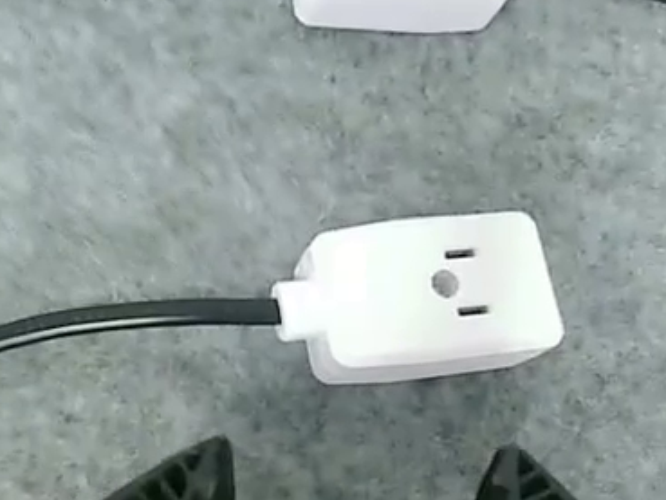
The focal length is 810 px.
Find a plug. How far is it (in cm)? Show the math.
Location: (426, 296)
Edges: (282, 315), (549, 281)
Span in the image = sqrt((549 - 282)**2 + (315 - 281)**2) = 269 px
Real span ~ 5.6 cm
Distance from the camera = focal length * real span / span in the image = 810 * 5.6 / 269 = 16.9 cm
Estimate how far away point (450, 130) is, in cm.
19.6
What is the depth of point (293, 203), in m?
0.182
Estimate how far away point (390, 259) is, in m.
0.160
